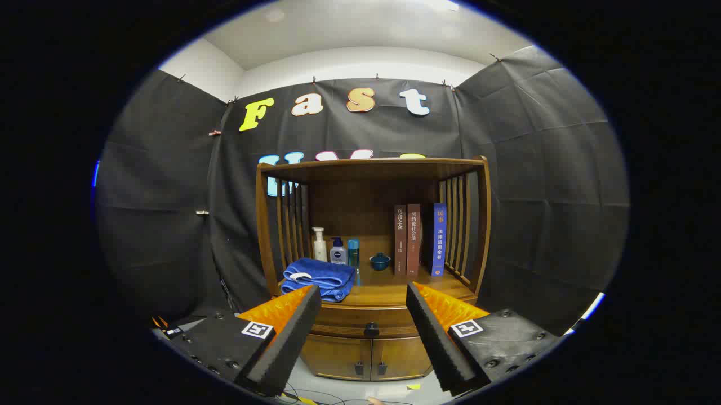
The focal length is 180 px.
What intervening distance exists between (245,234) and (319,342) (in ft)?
3.353

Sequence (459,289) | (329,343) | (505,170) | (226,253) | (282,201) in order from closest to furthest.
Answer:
(329,343) → (459,289) → (282,201) → (505,170) → (226,253)

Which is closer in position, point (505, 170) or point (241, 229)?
point (505, 170)

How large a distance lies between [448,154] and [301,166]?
39.56 inches

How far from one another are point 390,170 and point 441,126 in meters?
0.935

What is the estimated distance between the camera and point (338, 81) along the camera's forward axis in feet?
3.618

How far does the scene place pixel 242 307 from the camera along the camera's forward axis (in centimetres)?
102.5

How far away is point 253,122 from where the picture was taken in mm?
1072

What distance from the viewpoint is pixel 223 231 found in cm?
105.3

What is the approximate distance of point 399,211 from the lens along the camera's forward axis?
1.855 feet

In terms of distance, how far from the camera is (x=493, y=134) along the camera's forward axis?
2.782 feet

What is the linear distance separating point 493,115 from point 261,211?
136.1 cm

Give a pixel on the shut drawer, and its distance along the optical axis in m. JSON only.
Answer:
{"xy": [368, 321], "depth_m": 0.380}

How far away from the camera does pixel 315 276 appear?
45.2cm

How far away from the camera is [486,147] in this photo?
2.982 ft

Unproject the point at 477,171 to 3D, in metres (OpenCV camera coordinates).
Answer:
(0.286, -0.112, 0.397)

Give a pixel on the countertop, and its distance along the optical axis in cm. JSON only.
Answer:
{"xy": [389, 289], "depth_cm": 47.2}

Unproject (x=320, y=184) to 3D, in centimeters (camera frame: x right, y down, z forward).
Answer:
(-18.4, -12.3, 74.5)

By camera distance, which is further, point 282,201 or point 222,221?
point 222,221
